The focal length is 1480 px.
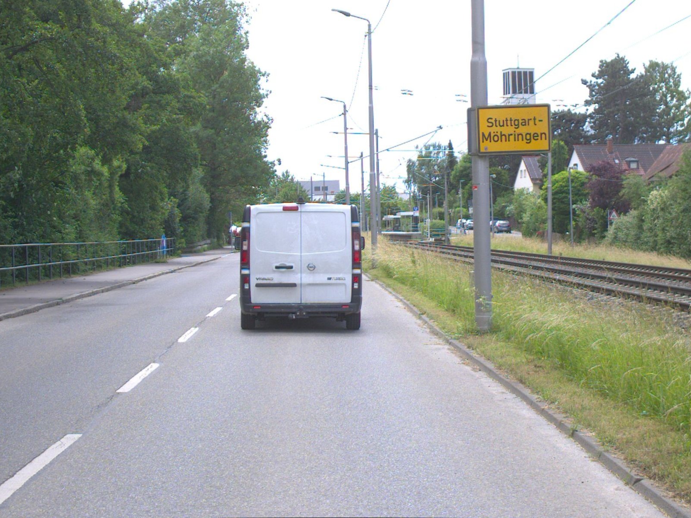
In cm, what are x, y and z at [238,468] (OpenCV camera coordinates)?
(-69, 134, 953)

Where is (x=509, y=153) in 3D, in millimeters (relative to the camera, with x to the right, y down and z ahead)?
(2204, -1407, 19897)

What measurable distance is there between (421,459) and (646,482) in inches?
67.7

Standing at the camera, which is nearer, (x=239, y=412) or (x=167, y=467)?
(x=167, y=467)

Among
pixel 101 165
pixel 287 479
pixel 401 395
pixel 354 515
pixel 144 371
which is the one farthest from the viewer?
pixel 101 165

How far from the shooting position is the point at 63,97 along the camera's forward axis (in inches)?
1408

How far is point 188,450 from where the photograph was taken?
1036cm

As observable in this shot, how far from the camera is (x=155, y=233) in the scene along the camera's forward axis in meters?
74.1

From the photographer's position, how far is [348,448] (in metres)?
10.4

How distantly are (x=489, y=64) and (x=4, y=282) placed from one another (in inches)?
854

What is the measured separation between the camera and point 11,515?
7959 mm

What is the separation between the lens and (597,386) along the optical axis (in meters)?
13.3

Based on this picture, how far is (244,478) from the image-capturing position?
9150mm

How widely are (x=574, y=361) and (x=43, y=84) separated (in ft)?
85.3

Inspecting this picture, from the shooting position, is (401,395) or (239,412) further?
(401,395)

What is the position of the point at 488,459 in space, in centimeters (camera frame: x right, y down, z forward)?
(96, 134, 992)

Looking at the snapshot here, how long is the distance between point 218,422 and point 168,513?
3835mm

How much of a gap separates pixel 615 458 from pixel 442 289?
2207cm

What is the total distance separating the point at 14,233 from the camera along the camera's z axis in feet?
131

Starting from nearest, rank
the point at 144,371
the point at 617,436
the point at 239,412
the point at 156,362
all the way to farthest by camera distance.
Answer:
the point at 617,436
the point at 239,412
the point at 144,371
the point at 156,362

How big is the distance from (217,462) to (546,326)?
7.44 metres

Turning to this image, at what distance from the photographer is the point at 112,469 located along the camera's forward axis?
9550mm

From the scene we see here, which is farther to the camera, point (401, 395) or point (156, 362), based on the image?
point (156, 362)
